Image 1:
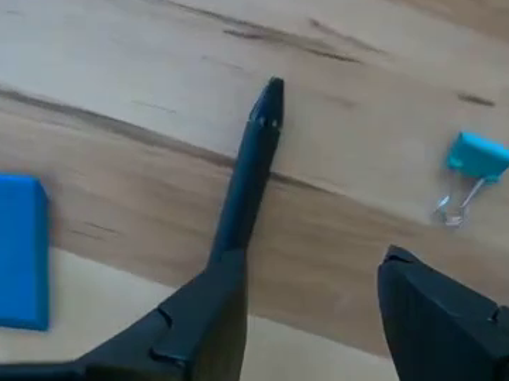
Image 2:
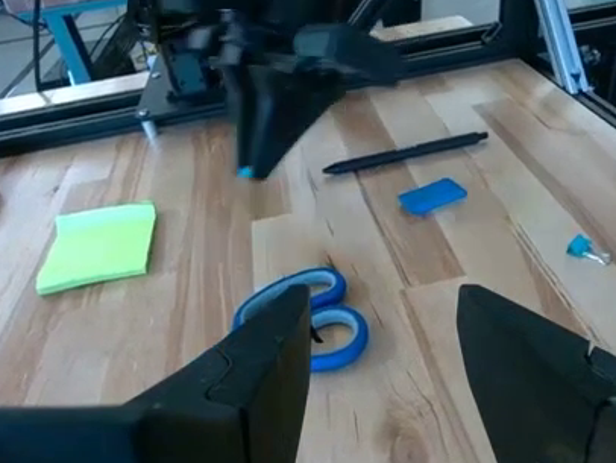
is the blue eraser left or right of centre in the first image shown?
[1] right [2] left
2
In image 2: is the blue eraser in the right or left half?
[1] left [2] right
2
